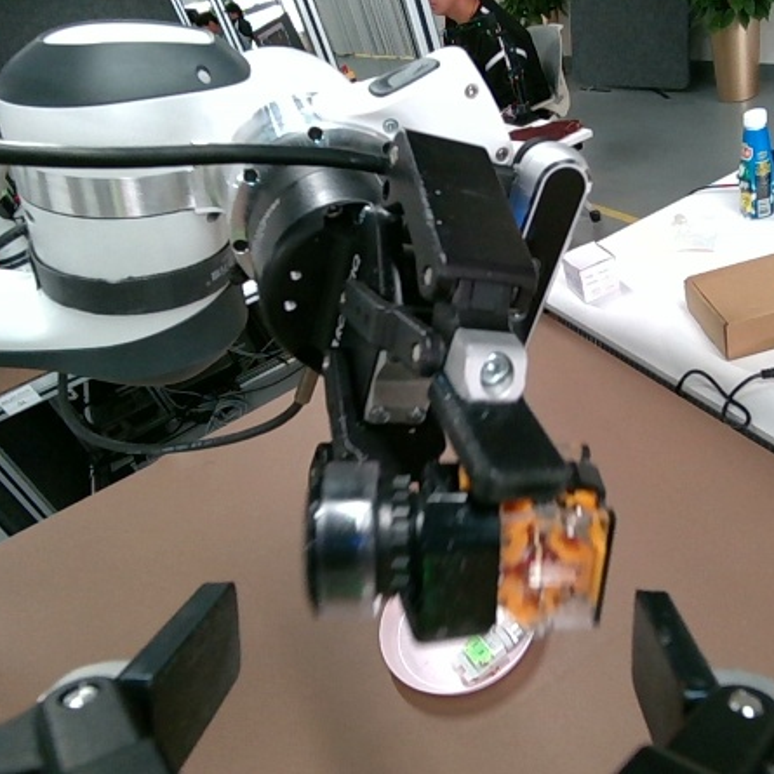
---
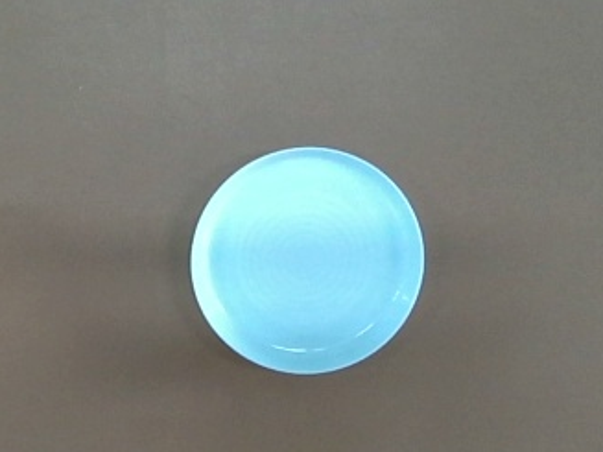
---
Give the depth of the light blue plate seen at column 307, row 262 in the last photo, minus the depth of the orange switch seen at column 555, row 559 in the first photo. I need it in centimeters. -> 38.9 centimeters
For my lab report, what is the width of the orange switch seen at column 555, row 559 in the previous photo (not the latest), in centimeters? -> around 3.2 centimeters
